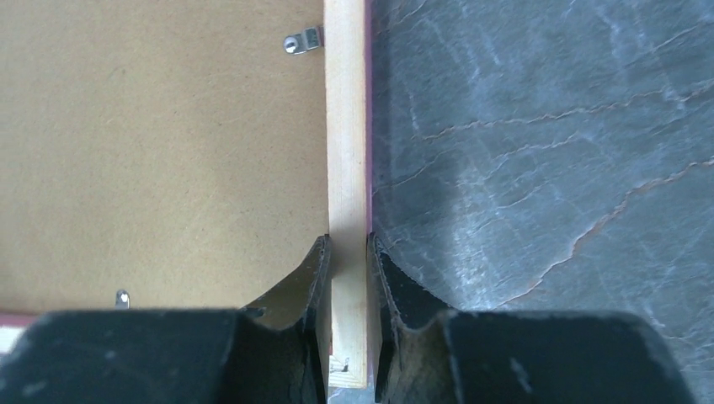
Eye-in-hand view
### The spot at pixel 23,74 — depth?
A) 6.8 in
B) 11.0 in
A

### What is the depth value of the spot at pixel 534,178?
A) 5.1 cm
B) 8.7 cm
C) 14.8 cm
C

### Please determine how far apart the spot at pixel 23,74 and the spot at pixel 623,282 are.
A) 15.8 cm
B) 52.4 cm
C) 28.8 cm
C

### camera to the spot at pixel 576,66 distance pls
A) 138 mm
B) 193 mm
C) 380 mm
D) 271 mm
A

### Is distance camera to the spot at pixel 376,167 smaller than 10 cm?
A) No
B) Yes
A

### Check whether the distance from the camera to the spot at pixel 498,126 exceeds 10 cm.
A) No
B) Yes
B

